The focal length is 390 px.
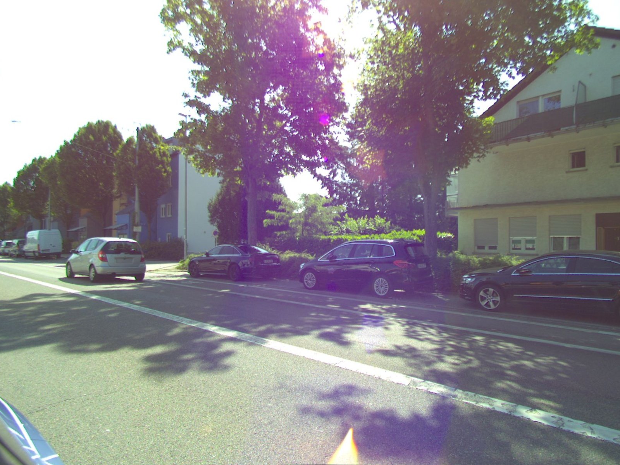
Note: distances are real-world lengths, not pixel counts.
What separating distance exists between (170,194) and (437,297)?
3047 centimetres

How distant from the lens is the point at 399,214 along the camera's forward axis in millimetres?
33734

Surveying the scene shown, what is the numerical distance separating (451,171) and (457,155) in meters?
0.69

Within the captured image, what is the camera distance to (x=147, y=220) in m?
33.9

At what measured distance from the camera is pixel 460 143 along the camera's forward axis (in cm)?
1208

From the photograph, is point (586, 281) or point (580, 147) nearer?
point (586, 281)

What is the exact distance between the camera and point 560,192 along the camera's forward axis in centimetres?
1658

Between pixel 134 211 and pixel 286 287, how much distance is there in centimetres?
2804

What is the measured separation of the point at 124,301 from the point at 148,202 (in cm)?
2574

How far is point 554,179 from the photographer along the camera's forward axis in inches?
659

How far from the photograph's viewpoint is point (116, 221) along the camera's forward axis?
44.8m

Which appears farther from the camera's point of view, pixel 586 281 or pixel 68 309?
pixel 68 309

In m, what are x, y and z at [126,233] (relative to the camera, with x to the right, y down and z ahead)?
(-16.94, 0.09, 36.48)

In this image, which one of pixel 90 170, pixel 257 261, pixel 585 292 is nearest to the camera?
pixel 585 292

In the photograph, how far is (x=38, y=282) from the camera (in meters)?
14.0

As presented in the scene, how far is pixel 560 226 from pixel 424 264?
32.2 feet

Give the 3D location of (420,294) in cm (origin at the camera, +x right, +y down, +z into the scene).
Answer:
(330, 180, 1137)

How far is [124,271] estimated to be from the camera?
12407 millimetres

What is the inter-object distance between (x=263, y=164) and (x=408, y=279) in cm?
1121

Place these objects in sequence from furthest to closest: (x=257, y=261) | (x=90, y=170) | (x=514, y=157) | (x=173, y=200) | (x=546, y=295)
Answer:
1. (x=90, y=170)
2. (x=173, y=200)
3. (x=514, y=157)
4. (x=257, y=261)
5. (x=546, y=295)

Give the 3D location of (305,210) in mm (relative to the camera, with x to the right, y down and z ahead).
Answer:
(-263, -1245, 22414)

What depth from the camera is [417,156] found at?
41.5ft

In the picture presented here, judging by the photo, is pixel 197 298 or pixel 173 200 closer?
pixel 197 298
